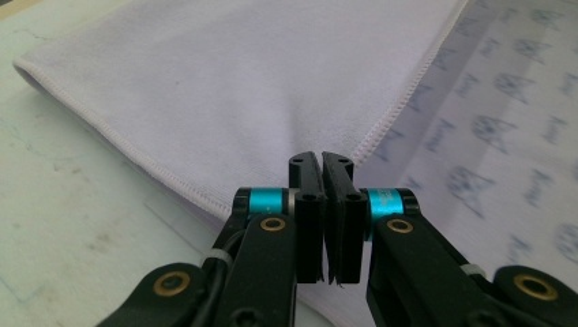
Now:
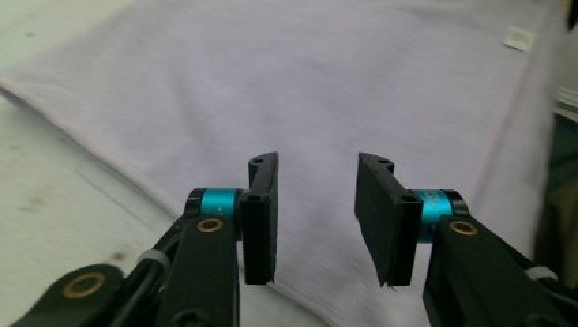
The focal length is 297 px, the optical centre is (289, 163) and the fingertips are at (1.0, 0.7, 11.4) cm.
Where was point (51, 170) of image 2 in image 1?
[117, 201]
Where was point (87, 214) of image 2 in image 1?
[161, 258]
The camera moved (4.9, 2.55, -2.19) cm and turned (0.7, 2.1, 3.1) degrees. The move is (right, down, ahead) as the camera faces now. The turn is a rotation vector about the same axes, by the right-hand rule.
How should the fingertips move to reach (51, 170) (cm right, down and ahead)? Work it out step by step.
Match in image 1: (117, 201)
Lens distortion: small
Corrected for the turn = (117, 201) rotated by (-0.7, -2.1, -3.1) degrees = (104, 215)
Parallax in x = 104 - 51 = 53 px
Pixels from centre = 104 - 289 = -185 px
Depth = (focal length * move right - pixels from centre * move ahead) / parallax = (297 * 4.9 - (-185) * (-2.19)) / 53 = (1455.3 - 405.15) / 53 = 1050.15 / 53 = 19.8 cm
Right of the camera ~ -16.0 cm
Down from the camera ~ 0.5 cm
Offset = (right, down, depth) - fingertips = (-16.0, 0.5, 19.8) - (1.0, 0.7, 11.4) = (-17.0, -0.2, 8.4) cm
Between the fingers? no
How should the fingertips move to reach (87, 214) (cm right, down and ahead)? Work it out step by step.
Match in image 1: (161, 258)
Lens distortion: small
Corrected for the turn = (161, 258) rotated by (-0.7, -2.1, -3.1) degrees = (153, 271)
Parallax in x = 153 - 87 = 66 px
Pixels from centre = 153 - 289 = -136 px
Depth = (focal length * move right - pixels from centre * move ahead) / parallax = (297 * 4.9 - (-136) * (-2.19)) / 66 = (1455.3 - 297.84) / 66 = 1157.46 / 66 = 17.5 cm
Right of the camera ~ -12.0 cm
Down from the camera ~ 3.1 cm
Offset = (right, down, depth) - fingertips = (-12.0, 3.1, 17.5) - (1.0, 0.7, 11.4) = (-13.0, 2.4, 6.1) cm
Between the fingers? no
